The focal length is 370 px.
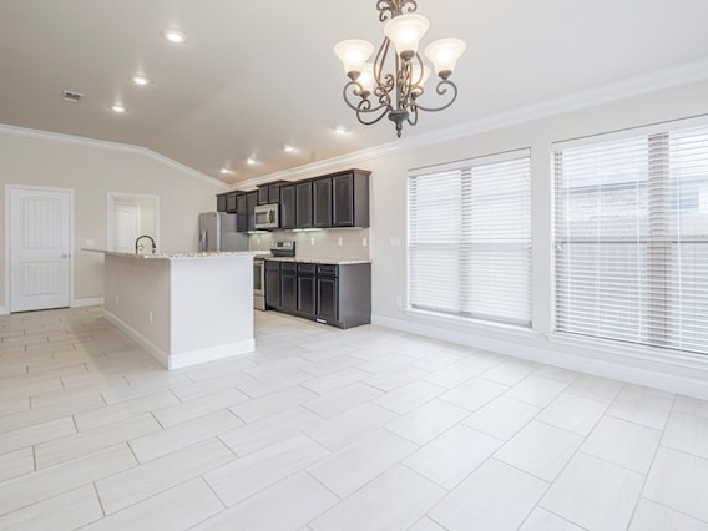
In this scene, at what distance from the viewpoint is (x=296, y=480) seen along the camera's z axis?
6.00 feet

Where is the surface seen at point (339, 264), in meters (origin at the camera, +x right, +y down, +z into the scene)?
(-0.20, -0.01, 5.02)

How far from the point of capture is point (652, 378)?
3.09m

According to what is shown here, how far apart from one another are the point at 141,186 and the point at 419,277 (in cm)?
566

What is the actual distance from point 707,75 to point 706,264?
141 cm

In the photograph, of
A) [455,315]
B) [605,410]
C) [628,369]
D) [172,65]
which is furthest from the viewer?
[455,315]

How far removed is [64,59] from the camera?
3.75 metres

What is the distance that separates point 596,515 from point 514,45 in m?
3.10

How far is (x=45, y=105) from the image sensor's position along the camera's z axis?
16.3 feet

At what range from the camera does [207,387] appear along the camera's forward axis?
299 centimetres

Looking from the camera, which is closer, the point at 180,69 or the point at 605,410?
the point at 605,410

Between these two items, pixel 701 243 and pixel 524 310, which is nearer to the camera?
pixel 701 243

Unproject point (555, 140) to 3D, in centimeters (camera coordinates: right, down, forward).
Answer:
(191, -119, 358)

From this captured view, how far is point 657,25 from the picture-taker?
253 cm

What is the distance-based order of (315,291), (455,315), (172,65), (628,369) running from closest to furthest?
(628,369) < (172,65) < (455,315) < (315,291)

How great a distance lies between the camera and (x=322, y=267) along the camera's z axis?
5.27 meters

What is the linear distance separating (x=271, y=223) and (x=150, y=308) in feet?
9.85

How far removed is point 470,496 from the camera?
174cm

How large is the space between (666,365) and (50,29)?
19.5 feet

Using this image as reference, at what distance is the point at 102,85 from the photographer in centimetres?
432

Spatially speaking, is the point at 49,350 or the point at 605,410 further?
the point at 49,350

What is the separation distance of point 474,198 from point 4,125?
705 centimetres

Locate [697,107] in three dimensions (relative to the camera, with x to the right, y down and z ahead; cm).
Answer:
(259, -119, 287)
